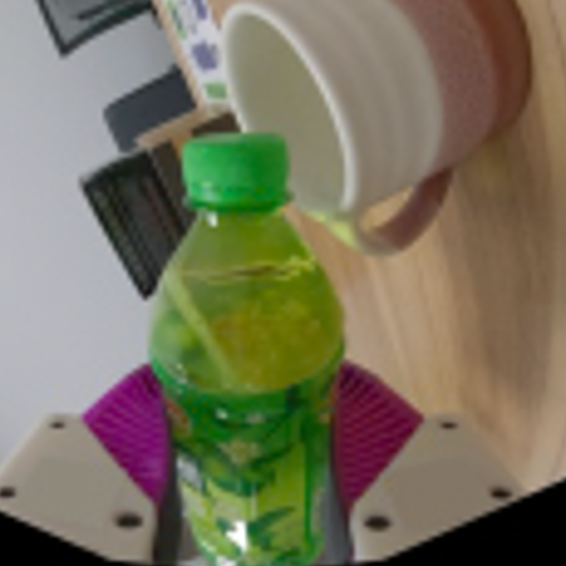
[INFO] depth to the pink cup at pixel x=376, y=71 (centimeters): 9.1
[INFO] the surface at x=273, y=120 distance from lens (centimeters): 15.1
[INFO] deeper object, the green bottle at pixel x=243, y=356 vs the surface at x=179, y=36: surface at x=179, y=36
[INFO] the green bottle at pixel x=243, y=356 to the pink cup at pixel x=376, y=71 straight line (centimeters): 7.5
